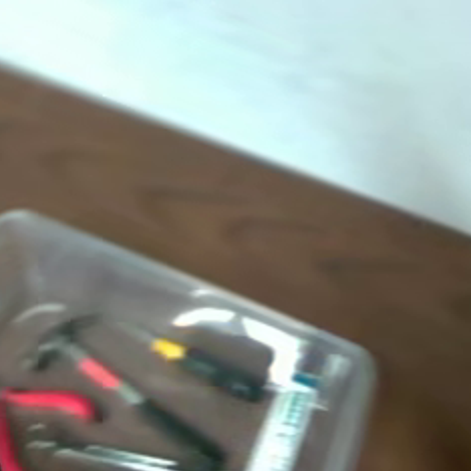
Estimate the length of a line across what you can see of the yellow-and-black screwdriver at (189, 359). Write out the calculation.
Real span ≈ 14.2 cm
Endpoints: (120, 327), (262, 393)
Span in pixels = √((262 - 120)² + (393 - 327)²) = 157 px
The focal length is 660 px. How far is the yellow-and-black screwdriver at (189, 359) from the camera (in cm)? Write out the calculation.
Depth = focal length · real span / span in pixels = 660 · 14.2 / 157 = 59.7 cm
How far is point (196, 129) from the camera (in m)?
0.732
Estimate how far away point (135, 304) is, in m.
0.596
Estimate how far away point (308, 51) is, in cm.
60.9
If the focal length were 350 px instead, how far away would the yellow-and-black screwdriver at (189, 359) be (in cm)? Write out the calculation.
Depth = focal length · real span / span in pixels = 350 · 14.2 / 157 = 31.7 cm
